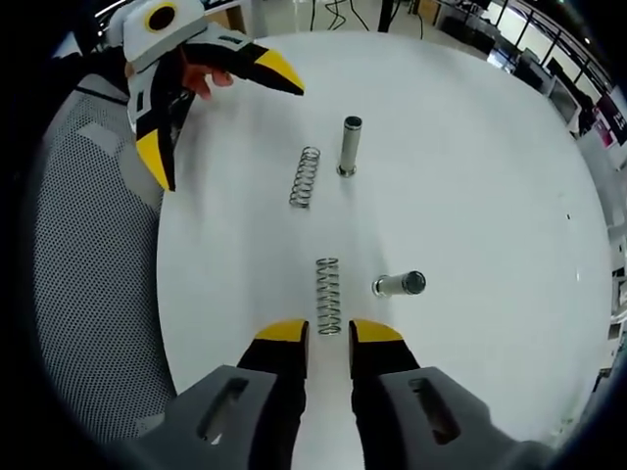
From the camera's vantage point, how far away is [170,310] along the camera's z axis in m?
0.136

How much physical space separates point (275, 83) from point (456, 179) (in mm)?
184

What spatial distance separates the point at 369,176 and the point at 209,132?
183mm

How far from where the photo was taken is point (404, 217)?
0.519 feet

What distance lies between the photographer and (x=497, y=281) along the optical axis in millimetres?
139

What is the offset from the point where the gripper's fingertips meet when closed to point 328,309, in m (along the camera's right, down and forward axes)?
(0.001, -0.008, 0.012)

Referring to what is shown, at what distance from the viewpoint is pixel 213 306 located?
13.8 centimetres

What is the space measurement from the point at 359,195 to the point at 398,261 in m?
0.061

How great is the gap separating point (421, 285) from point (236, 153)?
0.190 m

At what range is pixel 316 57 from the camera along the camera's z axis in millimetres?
242

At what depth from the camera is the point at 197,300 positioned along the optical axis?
0.457ft

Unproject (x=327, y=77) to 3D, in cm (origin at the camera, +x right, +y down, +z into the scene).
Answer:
(0.8, -20.4, 21.9)

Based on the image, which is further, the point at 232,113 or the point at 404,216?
the point at 232,113

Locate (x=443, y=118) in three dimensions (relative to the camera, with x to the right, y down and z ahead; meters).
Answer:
(0.152, -0.142, 0.199)

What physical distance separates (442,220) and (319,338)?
0.137m

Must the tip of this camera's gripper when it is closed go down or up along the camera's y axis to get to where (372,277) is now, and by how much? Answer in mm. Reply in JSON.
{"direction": "up", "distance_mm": 29}

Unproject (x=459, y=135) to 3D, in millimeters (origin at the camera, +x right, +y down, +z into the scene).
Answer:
(168, -118, 191)

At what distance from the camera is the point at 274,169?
173mm

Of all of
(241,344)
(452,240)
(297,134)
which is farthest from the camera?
(297,134)

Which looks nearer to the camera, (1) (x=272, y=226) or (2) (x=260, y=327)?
(2) (x=260, y=327)

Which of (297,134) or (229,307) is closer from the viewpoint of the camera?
(229,307)

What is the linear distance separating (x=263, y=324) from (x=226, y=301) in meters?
0.033

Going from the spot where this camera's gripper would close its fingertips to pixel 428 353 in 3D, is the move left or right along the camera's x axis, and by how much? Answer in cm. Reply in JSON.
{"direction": "right", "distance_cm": 7.8}

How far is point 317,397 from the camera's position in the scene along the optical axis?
0.117 meters

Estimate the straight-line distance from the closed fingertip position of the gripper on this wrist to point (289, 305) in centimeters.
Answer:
3.2

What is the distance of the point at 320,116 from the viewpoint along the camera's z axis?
0.194 m

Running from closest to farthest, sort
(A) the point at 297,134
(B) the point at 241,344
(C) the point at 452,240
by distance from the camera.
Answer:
(B) the point at 241,344, (C) the point at 452,240, (A) the point at 297,134
